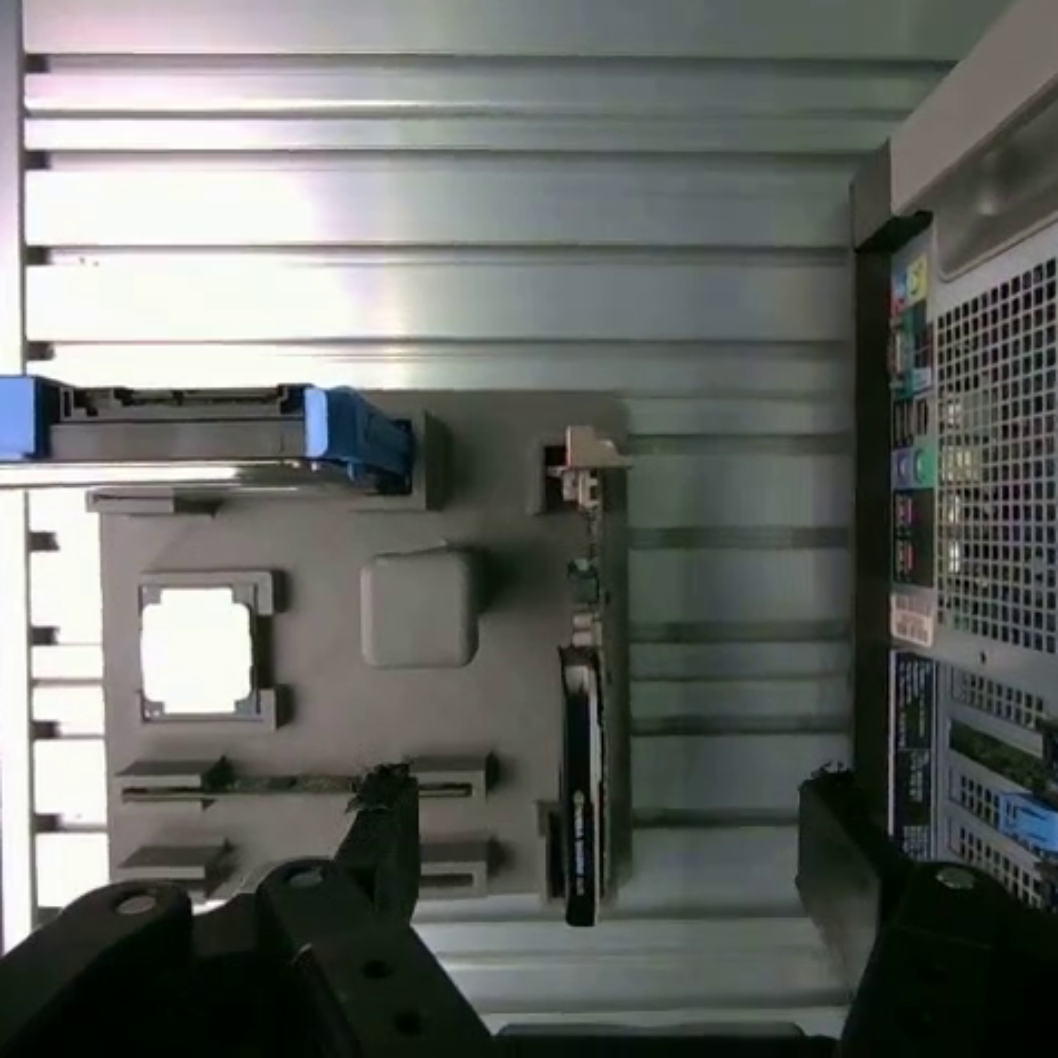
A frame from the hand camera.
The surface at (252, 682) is 2.2 cm above the table.
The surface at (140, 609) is 2.1 cm above the table.
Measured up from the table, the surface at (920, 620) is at 4.1 cm.
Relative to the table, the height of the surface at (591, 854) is 7.9 cm.
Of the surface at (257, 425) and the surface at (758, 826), the surface at (257, 425) is higher.
